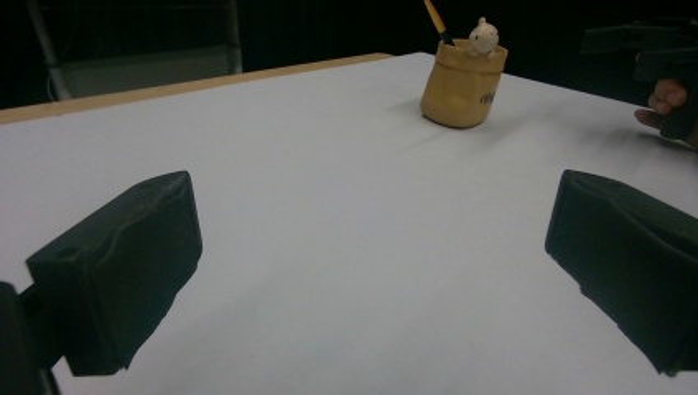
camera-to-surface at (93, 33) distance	4 ft.
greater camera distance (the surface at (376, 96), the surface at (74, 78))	The surface at (74, 78).
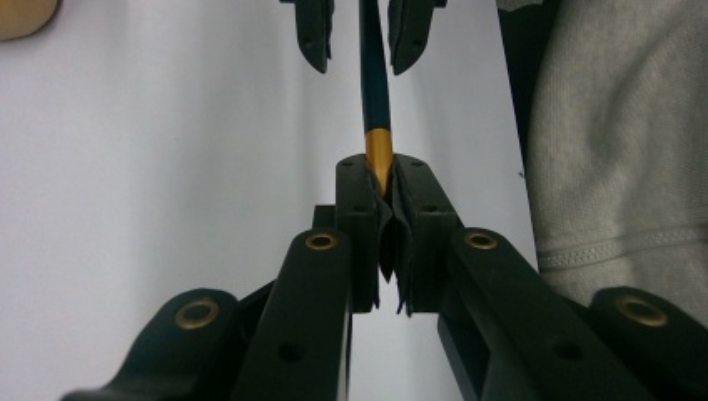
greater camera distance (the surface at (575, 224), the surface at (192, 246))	The surface at (575, 224).
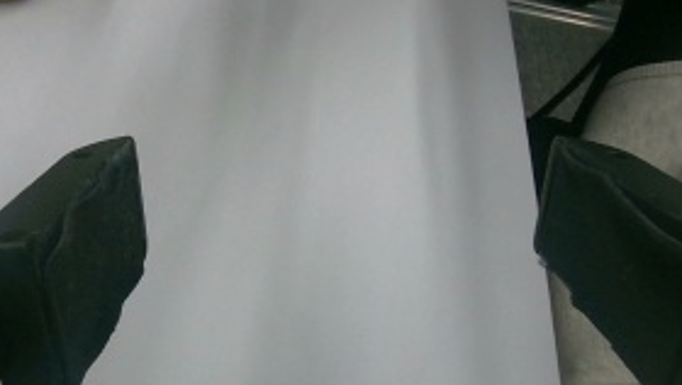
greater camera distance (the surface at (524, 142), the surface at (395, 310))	The surface at (524, 142).
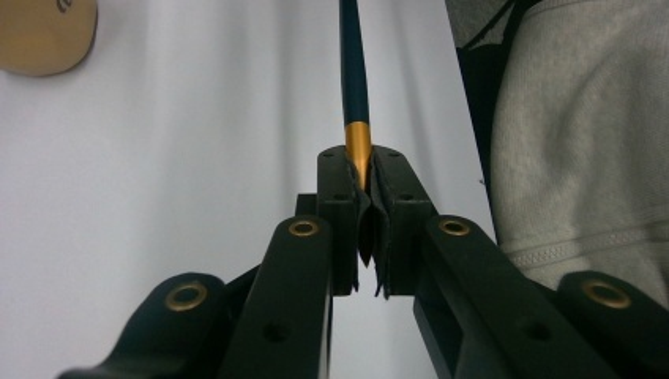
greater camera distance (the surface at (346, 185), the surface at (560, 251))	The surface at (560, 251).
